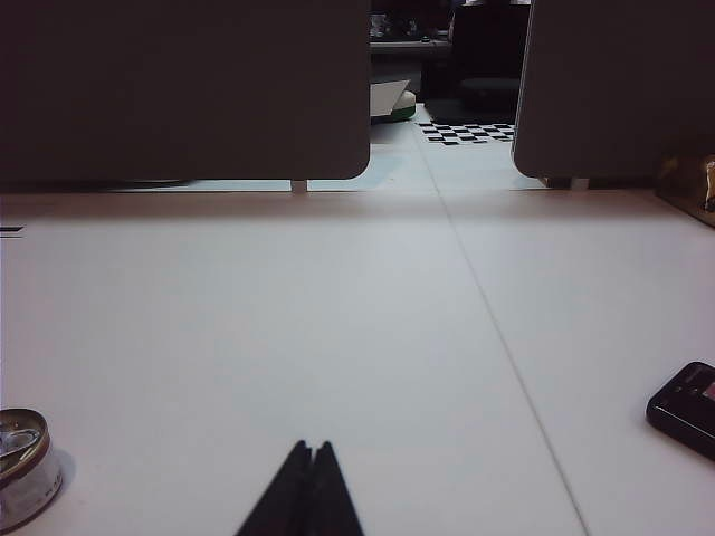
Query: Estimate the left/right move needed to align the gripper with the can at pixel (30,474). [m] Answer in JSON. Count right as positive.
Result: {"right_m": -0.164}
Query: What's the approach-axis offset to the can at pixel (30,474) from the fingertips? [m] Answer in JSON.
Result: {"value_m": 0.100}
Query: What's the image-vertical offset of the can at pixel (30,474) from the gripper's line in the wrist camera? [m] Answer in JSON. Positive means down.
Result: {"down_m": 0.145}
